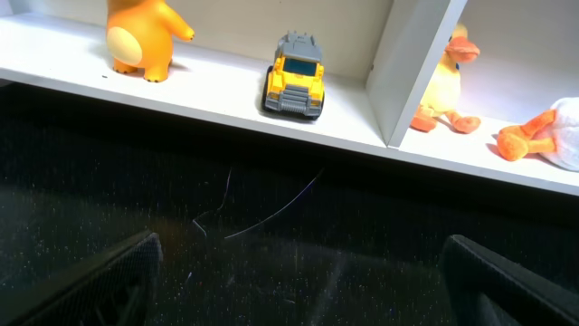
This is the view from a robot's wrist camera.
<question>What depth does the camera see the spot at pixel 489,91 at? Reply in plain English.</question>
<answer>The camera sees the spot at pixel 489,91 at a depth of 41.2 cm.</answer>
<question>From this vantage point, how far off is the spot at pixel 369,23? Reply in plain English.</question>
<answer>The spot at pixel 369,23 appears at a camera distance of 40.6 cm.</answer>
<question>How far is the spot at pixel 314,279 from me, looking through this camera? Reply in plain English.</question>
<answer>In camera coordinates, the spot at pixel 314,279 has a depth of 26.9 cm.</answer>
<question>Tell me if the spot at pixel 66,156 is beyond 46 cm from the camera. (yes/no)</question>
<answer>no</answer>
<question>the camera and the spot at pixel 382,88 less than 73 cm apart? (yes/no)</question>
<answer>yes</answer>
